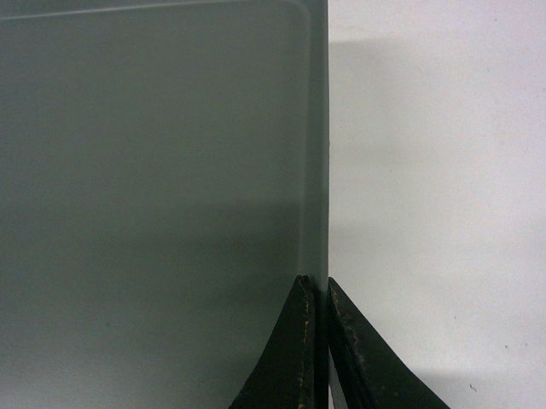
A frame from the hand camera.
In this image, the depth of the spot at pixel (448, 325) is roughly 0.175 metres.
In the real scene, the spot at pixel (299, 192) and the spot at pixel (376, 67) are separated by 0.165 metres, point to point.
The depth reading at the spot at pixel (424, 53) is 0.246 metres.
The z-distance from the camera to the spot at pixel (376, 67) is 0.248 metres.
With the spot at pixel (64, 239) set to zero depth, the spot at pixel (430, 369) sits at 0.041 metres.
